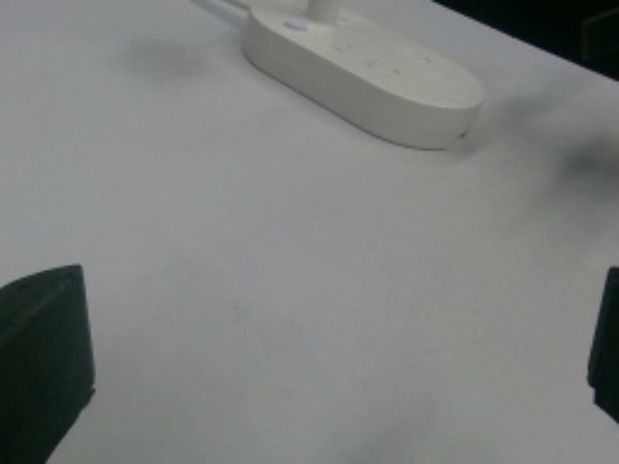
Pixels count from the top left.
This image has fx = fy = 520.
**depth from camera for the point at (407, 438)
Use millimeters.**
Around 169 millimeters.

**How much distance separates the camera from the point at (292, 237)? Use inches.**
Around 9.2 inches.

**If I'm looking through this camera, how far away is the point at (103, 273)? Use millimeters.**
Around 191 millimeters.

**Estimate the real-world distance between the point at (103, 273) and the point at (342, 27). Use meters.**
Around 0.264 meters.

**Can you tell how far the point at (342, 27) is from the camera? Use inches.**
Around 14.7 inches.

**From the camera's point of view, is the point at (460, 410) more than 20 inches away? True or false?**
False.

